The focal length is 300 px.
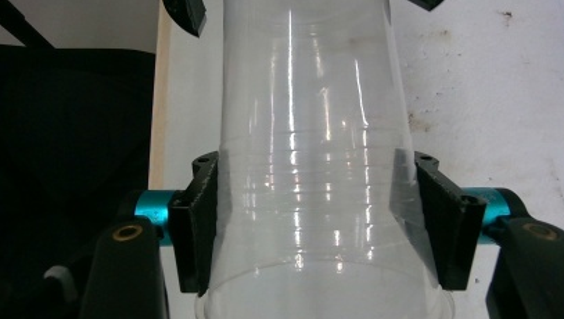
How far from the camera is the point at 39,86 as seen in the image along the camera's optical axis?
0.37m

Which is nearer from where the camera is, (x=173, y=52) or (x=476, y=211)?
(x=476, y=211)

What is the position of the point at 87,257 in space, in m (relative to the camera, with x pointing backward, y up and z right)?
(-0.064, -0.021, -0.042)

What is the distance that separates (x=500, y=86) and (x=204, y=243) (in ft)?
0.76

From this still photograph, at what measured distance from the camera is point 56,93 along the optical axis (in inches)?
14.60

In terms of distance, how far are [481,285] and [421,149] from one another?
3.52 inches

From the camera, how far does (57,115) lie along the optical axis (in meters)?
0.36

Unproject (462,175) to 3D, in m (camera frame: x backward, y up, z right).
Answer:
(-0.198, -0.011, 0.119)

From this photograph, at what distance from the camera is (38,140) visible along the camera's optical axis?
1.161ft

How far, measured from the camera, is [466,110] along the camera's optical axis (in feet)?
0.69

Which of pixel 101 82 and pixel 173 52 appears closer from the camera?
pixel 173 52

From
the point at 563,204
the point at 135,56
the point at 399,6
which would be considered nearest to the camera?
the point at 563,204

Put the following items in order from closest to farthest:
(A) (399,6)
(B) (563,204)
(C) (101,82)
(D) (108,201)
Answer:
(B) (563,204) < (A) (399,6) < (D) (108,201) < (C) (101,82)

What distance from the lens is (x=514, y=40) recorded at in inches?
8.67

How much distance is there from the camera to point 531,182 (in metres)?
0.20

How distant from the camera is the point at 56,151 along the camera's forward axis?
352 mm

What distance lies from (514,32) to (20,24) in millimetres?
703

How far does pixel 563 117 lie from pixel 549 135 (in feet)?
0.06

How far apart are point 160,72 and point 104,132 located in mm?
184

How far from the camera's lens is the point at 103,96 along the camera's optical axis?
0.37 meters

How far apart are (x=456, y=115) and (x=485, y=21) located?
0.08 m

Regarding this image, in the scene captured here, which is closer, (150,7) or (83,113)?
(83,113)

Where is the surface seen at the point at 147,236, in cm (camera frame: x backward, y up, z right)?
(-6.4, -1.6, -2.9)
